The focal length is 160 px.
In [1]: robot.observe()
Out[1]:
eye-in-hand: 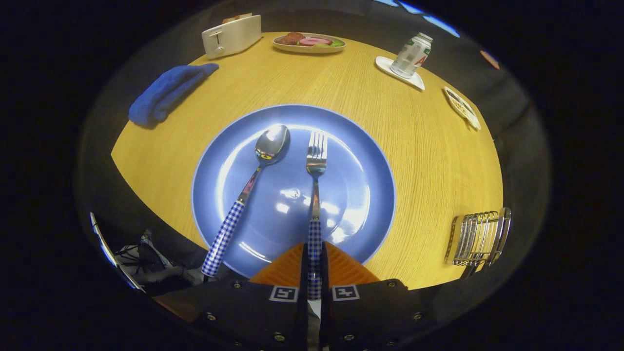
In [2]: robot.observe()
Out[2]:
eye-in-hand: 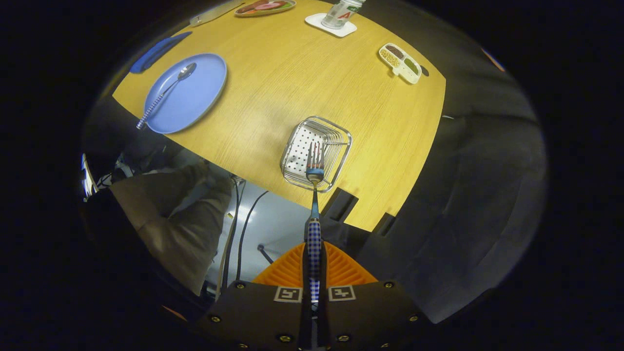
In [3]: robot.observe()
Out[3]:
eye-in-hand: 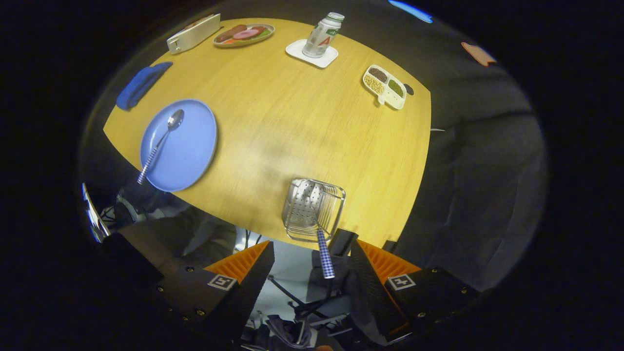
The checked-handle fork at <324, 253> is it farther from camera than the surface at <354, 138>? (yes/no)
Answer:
No
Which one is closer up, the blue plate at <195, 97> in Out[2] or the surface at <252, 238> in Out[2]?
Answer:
The blue plate at <195, 97> in Out[2]
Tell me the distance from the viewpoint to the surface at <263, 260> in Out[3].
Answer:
11.7 centimetres
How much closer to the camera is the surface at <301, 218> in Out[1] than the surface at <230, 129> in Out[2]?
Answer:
9.9 centimetres
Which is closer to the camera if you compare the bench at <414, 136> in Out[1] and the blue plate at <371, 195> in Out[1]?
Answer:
The blue plate
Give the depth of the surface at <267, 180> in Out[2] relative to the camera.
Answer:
30.6 centimetres
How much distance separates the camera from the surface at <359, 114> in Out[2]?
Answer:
30.9 centimetres
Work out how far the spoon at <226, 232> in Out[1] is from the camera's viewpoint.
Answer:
12.1 centimetres
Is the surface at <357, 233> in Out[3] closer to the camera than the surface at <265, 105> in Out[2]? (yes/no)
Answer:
No
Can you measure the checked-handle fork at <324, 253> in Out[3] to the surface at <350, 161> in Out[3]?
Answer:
23.2 centimetres
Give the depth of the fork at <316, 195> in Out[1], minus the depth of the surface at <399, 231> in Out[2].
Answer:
-55.4 centimetres
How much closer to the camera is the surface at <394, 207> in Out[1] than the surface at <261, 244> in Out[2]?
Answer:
96.9 centimetres
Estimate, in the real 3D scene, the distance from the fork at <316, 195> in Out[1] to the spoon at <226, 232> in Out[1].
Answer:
9.6 centimetres
